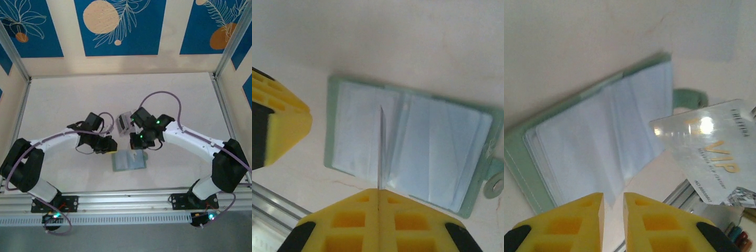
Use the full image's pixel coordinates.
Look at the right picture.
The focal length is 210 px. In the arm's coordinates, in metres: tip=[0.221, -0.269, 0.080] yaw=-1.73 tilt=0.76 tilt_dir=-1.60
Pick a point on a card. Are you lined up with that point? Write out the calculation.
Card: pixel (712, 155)
Going straight down, the gripper lands at: (547, 154)
Error right in the picture ≈ 0.079 m
Error up in the picture ≈ -0.002 m
Picture right, in the arm's axes = (cos(yaw), sin(yaw)) = (cos(-1.73), sin(-1.73)) = (-0.159, -0.987)
Picture up, in the arm's axes = (-sin(yaw), cos(yaw)) = (0.987, -0.159)
Move = error right * picture right + error up * picture up = 0.079 * (-0.159, -0.987) + (-0.002) * (0.987, -0.159) = (-0.015, -0.078) m
New position = tip + move = (0.221, -0.269) + (-0.015, -0.078) = (0.206, -0.347) m
Length of the move = sqrt((-0.015)^2 + (-0.078)^2) = 0.079 m
Lined up (within 0.02 m)? 0.079 >= 0.02, so no
